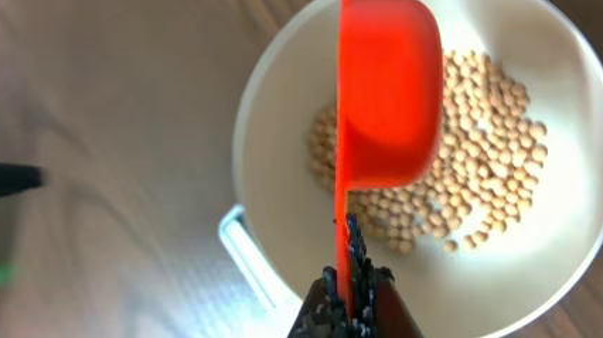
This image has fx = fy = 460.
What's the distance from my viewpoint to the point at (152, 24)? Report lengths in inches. 15.4 inches
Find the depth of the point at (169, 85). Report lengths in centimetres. 37.9 centimetres
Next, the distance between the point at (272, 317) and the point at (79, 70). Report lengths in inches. 11.0 inches
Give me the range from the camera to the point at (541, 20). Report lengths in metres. 0.179 metres
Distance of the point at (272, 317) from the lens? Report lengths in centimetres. 31.5 centimetres
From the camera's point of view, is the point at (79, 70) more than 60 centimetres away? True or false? false
